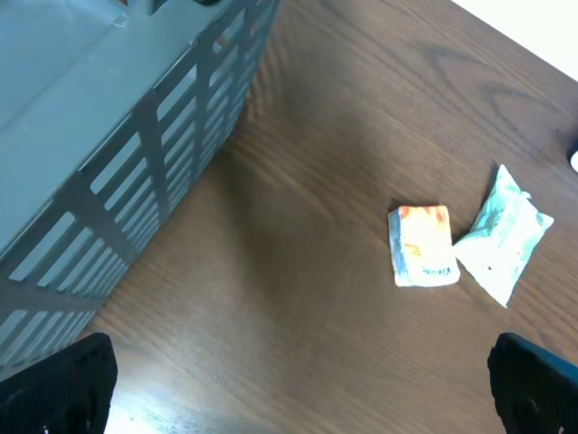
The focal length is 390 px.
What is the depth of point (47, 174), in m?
0.114
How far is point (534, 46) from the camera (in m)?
0.504
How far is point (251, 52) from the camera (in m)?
0.234
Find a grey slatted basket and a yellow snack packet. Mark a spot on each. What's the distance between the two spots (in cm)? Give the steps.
Grey slatted basket: at (22, 258), depth: about 12.3 cm
Yellow snack packet: at (425, 267), depth: about 36.1 cm
Gap across the image: about 20.7 cm
Depth gap = 36.1 - 12.3 = 23.8 cm
Straight-line distance = sqrt(gap across the image^2 + depth gap^2) = sqrt(20.7^2 + 23.8^2) = 31.5 cm
